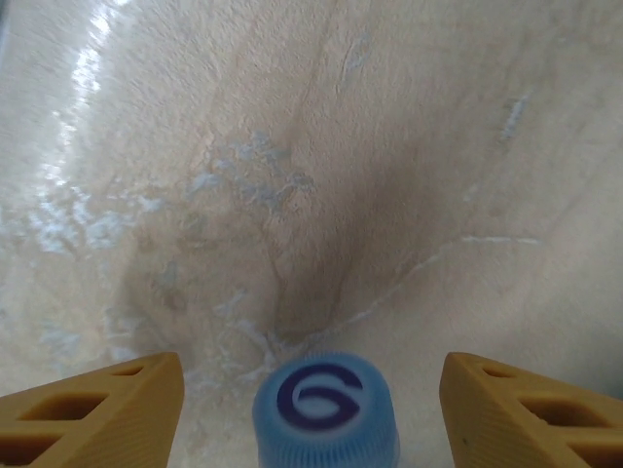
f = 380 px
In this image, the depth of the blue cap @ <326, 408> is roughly 8.3 cm.
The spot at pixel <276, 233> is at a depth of 9.1 cm.
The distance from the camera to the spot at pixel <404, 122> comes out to 8.3 cm.
